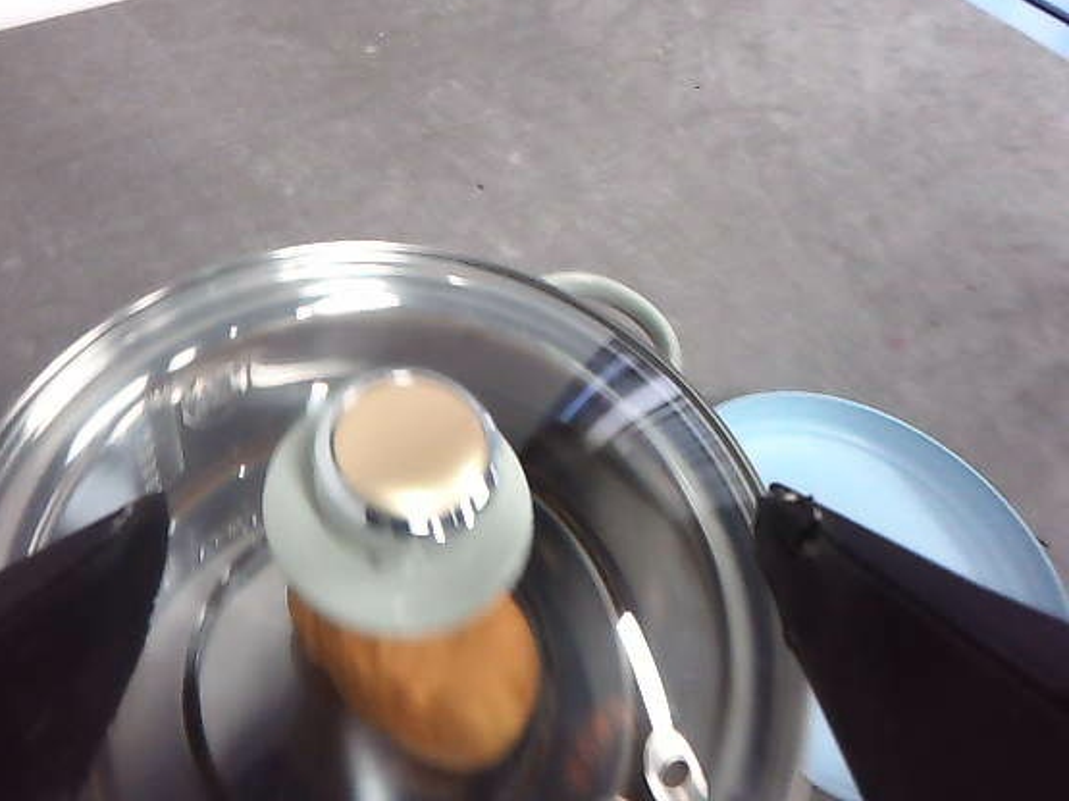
Which is nearer to bumping into the top border of the picture: the knob or the potato?
the knob
Pulling the lid toward the side edge of the photo it's closest to: right or left?
left
Printing this photo line by line beginning at the top, would the potato start printing earlier than the lid?
no
Which half of the frame is the worse place to drop a tool that must not touch the lid, left or right?
left
